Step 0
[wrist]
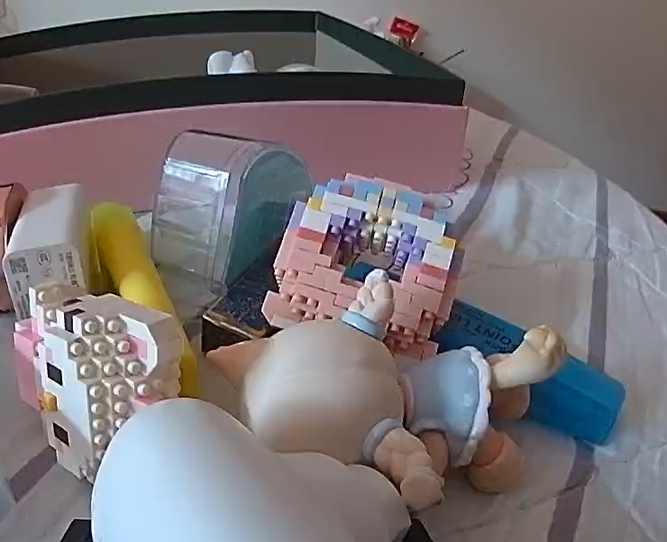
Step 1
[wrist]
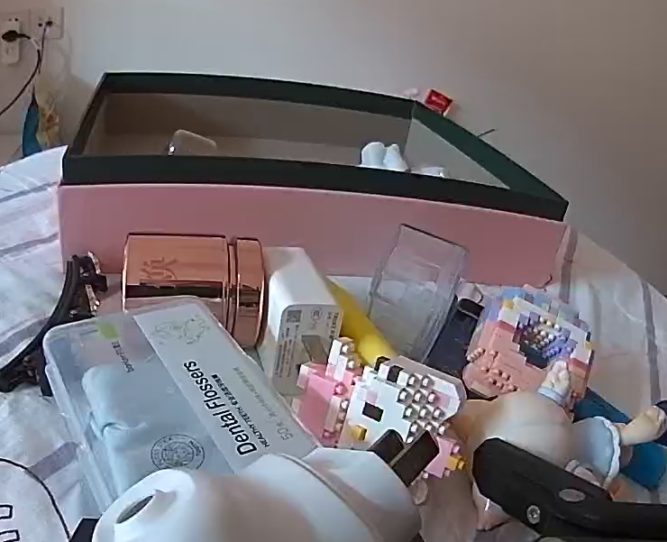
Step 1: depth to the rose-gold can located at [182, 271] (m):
0.197
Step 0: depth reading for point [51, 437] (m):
0.115
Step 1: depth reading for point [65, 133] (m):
1.324
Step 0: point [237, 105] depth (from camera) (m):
0.226
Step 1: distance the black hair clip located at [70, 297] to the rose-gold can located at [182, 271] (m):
0.056
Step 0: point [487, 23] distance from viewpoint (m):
1.540
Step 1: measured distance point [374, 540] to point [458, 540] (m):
0.092
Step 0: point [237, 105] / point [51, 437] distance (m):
0.157
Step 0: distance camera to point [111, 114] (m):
0.210
